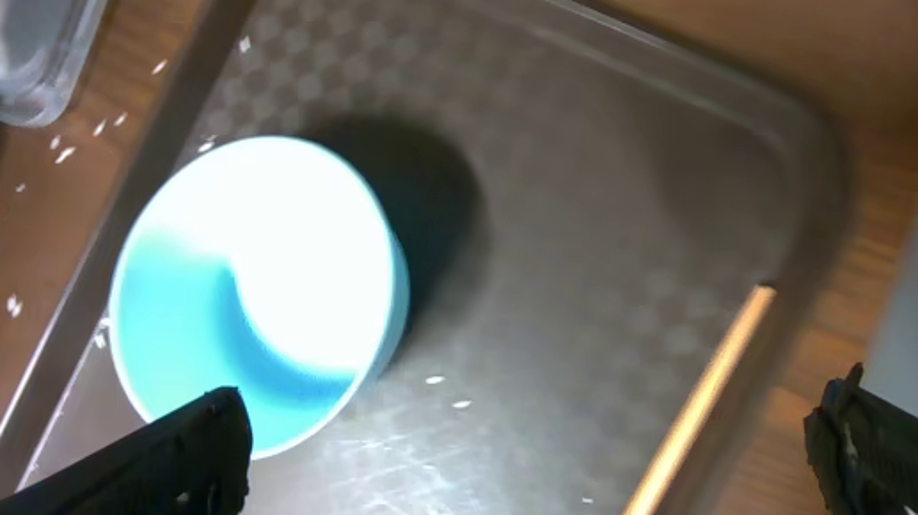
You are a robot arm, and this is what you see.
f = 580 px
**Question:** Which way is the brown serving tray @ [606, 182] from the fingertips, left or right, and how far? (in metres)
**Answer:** Maybe 0.035 m right.

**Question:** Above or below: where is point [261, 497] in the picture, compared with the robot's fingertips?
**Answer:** Point [261, 497] appears below the robot's fingertips in the picture.

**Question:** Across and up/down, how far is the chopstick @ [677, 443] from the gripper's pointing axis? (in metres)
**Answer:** Shift 0.063 m right and 0.106 m down.

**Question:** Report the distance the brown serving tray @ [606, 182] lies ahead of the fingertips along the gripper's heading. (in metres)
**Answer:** Roughly 0.158 m ahead of the tips.

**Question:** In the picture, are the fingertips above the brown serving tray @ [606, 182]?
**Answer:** No.

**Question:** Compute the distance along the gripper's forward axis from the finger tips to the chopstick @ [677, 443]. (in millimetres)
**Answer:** Estimated 104 mm.

